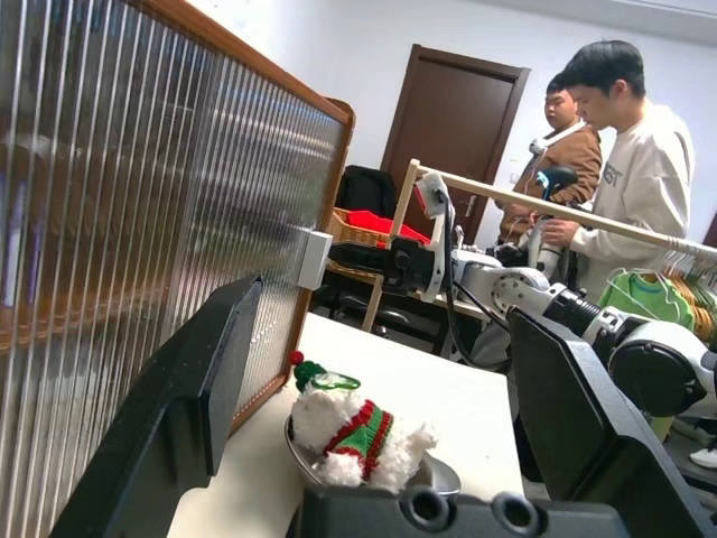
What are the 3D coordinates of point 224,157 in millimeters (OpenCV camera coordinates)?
(-80, -69, 266)

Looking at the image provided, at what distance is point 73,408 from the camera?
21.4cm

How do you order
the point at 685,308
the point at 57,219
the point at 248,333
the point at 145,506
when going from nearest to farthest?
the point at 145,506 → the point at 248,333 → the point at 57,219 → the point at 685,308

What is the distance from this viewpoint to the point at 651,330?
36.6 cm

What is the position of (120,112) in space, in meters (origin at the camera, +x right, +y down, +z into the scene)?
(-0.101, -0.068, 0.187)

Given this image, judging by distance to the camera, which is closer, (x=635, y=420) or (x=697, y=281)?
(x=635, y=420)

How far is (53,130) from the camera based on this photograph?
16.2cm

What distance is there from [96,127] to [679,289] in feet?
4.117

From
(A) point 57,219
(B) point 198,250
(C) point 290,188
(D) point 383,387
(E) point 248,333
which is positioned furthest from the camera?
(D) point 383,387

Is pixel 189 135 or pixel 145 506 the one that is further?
pixel 189 135

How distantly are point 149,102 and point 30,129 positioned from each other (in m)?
0.057

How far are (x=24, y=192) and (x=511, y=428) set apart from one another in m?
0.594

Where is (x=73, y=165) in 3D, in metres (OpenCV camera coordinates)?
(-0.113, -0.042, 0.174)

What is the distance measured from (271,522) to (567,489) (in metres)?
0.327

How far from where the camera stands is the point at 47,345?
19.0cm

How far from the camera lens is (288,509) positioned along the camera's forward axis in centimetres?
36.1

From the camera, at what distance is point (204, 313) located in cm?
8.5

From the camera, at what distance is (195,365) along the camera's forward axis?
73 millimetres

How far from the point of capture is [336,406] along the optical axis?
0.373 metres

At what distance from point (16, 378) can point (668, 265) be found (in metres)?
1.345

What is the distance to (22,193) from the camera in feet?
0.524

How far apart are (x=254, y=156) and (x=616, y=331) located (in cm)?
32.8

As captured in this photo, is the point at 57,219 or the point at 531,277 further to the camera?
the point at 531,277
